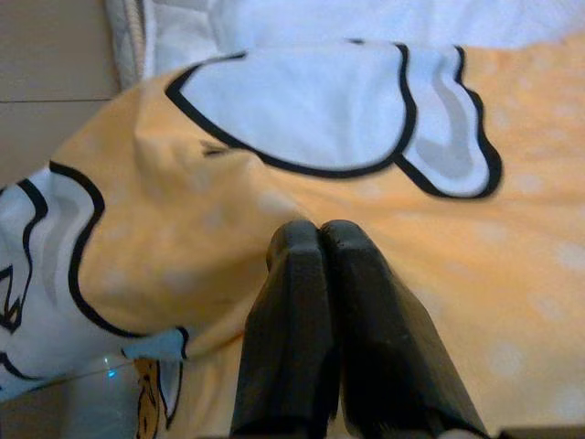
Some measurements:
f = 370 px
**If you measured straight from the spot at pixel (222, 406) to the spot at pixel (541, 315) with a ruler, what would you get? Round it. Don't use digits.**
eleven centimetres

**Give me the depth of the spot at pixel (541, 315). Round it. Don't use digits.**
ten centimetres

**Tell me if the spot at pixel (577, 359) is beyond 17 centimetres from the camera.**
no

**Which object, the spot at pixel (512, 280) or the spot at pixel (303, 201), has more distance to the camera?**
the spot at pixel (303, 201)

**How much distance lies between the spot at pixel (460, 324) and the spot at pixel (121, 125), point to point? Round it. Don't use digits.**
seventeen centimetres

**the spot at pixel (121, 125) vs the spot at pixel (460, 324), which is further away**
the spot at pixel (121, 125)

**Give me the depth of the spot at pixel (222, 406). Round it. Don't use digits.**
thirteen centimetres

**What's the 3D distance the spot at pixel (303, 201) to the spot at pixel (512, 280)? Round it. Don't use digits.**
seven centimetres

